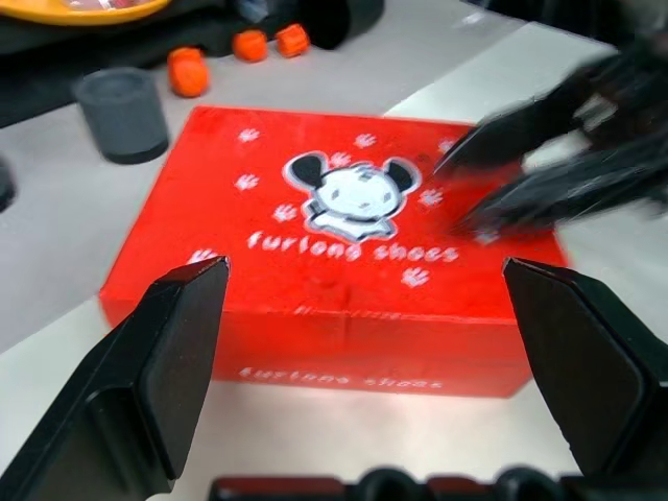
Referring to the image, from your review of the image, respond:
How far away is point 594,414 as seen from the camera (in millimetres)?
70

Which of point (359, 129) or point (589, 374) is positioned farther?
point (359, 129)

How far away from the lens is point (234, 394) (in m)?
0.224

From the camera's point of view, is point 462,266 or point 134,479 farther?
point 462,266

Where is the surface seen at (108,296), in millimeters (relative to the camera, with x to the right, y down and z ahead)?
(-94, 20, 170)

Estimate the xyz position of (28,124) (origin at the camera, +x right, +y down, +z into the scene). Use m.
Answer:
(-0.291, -0.119, 0.387)

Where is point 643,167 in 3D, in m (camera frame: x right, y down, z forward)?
(0.107, -0.028, 0.139)

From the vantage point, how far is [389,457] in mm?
205

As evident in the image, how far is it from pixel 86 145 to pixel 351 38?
1.112 feet

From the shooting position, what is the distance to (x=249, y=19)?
50.1cm

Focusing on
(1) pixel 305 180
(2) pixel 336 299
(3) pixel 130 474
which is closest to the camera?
(3) pixel 130 474

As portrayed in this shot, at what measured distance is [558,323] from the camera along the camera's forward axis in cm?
8.1

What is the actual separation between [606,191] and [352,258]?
10.3 centimetres

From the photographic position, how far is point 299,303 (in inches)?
6.78

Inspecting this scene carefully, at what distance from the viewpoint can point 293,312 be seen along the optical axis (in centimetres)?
17.0

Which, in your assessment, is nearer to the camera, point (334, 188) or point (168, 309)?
point (168, 309)

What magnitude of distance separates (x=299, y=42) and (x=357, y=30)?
0.251ft

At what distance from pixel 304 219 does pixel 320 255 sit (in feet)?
0.080

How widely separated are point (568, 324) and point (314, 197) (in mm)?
154

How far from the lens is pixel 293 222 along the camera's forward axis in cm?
20.3

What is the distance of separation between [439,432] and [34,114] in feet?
1.474

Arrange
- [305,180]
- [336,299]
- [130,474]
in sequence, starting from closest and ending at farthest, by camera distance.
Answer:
[130,474]
[336,299]
[305,180]

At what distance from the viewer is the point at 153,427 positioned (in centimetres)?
6.2
